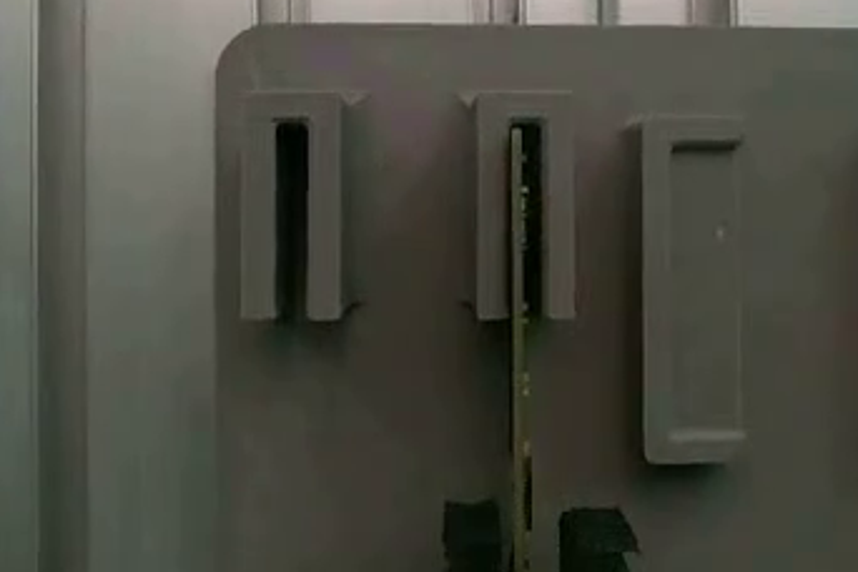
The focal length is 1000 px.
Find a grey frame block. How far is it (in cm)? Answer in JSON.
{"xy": [696, 287], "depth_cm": 16.9}
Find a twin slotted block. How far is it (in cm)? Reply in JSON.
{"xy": [252, 211], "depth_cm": 15.6}
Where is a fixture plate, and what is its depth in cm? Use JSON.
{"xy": [375, 427], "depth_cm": 17.4}
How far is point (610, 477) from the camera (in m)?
0.175
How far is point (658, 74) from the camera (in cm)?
17.8
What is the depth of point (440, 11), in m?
0.184
